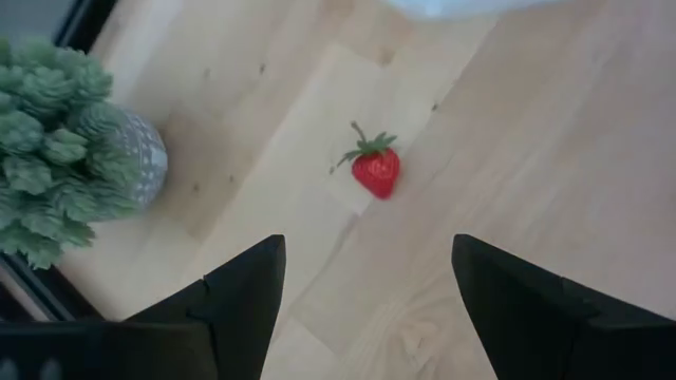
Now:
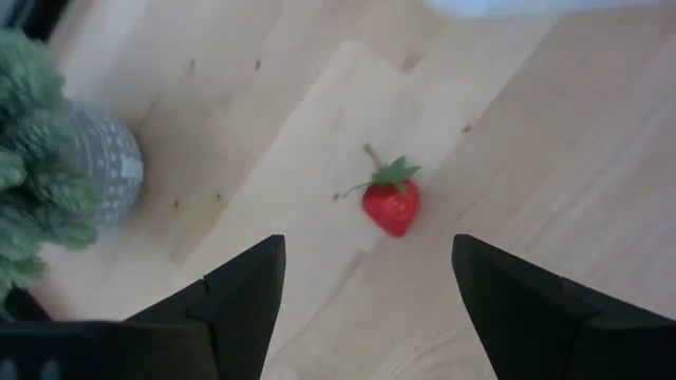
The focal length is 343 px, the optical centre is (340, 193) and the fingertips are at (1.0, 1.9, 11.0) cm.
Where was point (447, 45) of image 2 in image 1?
[414, 42]
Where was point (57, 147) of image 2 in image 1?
[107, 133]
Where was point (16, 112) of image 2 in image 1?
[77, 105]
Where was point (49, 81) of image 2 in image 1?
[103, 80]
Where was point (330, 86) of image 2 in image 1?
[321, 81]
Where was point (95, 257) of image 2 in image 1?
[127, 240]
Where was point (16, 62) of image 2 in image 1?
[78, 66]
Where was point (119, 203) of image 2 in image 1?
[150, 186]
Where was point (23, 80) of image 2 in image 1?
[85, 79]
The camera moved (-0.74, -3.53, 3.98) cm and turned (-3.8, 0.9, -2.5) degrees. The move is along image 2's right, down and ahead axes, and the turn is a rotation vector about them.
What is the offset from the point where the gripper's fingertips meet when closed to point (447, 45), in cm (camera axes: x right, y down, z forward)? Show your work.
In image 1: (414, 42)
Lens distortion: small
With the camera's turn undone = (414, 42) rotated by (3.8, -0.9, 2.5) degrees = (418, 18)
Parallax in x = 418 − 447 = -29 px
Pixels from centre = 418 − 340 = 78 px
Depth = (focal length × move right − pixels from centre × move ahead) / parallax = (343 × (-0.74) − 78 × 3.98) / (-29) = (-253.82 − 310.44) / (-29) = -564.26 / (-29) = 19.5 cm
Right of the camera = (x − centre x) × depth / focal length = (447 − 340) × 19.5 / 343 = 6.1 cm
Down from the camera = (y − centre y) × depth / focal length = (45 − 193) × 19.5 / 343 = -8.4 cm
From the fingertips = (right, down, depth) − fingertips = (6.1, -8.4, 19.5) − (1.0, 1.9, 11.0) = (5.1, -10.3, 8.5) cm
Between the fingers? no
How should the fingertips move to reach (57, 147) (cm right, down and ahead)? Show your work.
In image 1: (107, 133)
Lens distortion: small
With the camera's turn undone = (107, 133) rotated by (3.8, -0.9, 2.5) degrees = (99, 98)
Parallax in y = 98 − 147 = -49 px
Pixels from centre = 98 − 193 = -95 px
Depth = (focal length × move down − pixels from centre × move ahead) / parallax = (343 × (-3.53) − (-95) × 3.98) / (-49) = (-1210.79 − (-378.1)) / (-49) = -832.69 / (-49) = 17.0 cm
Right of the camera ≈ -14.2 cm
Down from the camera ≈ -2.3 cm
From the fingertips = (right, down, depth) − fingertips = (-14.2, -2.3, 17.0) − (1.0, 1.9, 11.0) = (-15.2, -4.2, 6.0) cm
Between the fingers? no
